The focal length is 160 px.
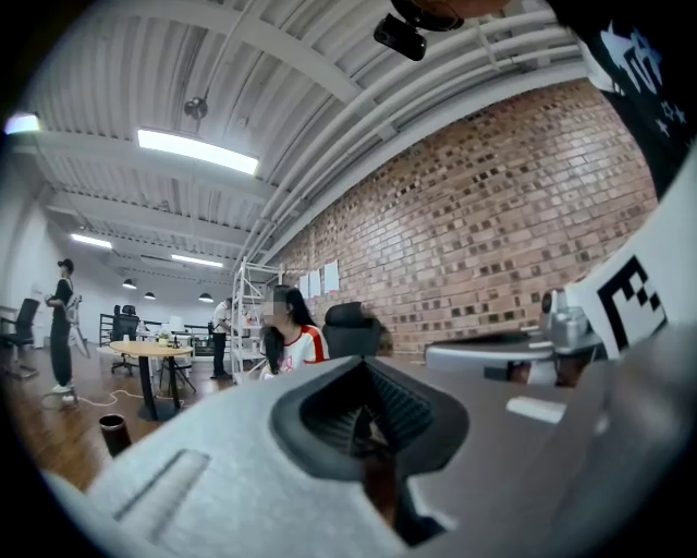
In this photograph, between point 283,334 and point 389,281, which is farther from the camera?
point 389,281

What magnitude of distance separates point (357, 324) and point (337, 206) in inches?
48.23

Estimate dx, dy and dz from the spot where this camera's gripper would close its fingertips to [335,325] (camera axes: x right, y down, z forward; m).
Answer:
(-0.135, 0.312, 1.061)

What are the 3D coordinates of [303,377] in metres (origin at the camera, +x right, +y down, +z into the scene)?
(-0.027, 0.055, 0.079)

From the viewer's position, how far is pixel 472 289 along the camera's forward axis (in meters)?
0.714

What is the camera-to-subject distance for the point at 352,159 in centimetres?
171.2

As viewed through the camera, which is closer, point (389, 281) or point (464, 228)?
point (464, 228)

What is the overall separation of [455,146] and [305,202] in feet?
6.745

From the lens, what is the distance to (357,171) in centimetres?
149.2

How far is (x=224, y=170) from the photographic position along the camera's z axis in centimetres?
148.9

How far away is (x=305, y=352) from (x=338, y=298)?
730mm

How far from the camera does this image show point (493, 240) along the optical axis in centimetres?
65.9

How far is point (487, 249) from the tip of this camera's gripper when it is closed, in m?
0.894

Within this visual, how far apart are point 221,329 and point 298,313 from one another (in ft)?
9.189

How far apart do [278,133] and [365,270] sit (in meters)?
1.696

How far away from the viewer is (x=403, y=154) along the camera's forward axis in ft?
3.678

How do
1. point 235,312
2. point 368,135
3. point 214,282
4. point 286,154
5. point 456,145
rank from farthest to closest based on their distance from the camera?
point 214,282
point 235,312
point 286,154
point 368,135
point 456,145

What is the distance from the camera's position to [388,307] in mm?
1046

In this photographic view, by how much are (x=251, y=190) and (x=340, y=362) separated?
7.793ft

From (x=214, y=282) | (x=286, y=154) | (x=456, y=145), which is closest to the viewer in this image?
(x=456, y=145)

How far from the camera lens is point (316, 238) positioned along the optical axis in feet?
6.036

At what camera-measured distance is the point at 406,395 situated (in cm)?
6.3

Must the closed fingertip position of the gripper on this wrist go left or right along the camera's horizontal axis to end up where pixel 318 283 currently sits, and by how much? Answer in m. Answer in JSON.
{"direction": "left", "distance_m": 0.364}

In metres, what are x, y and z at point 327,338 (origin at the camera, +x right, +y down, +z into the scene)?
(-0.194, 0.469, 1.169)

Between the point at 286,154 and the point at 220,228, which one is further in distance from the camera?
the point at 220,228

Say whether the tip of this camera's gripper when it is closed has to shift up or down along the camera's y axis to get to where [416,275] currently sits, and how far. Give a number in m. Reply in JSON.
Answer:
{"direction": "up", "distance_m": 0.056}

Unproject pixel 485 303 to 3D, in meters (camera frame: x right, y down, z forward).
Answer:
(0.634, 0.134, 0.659)
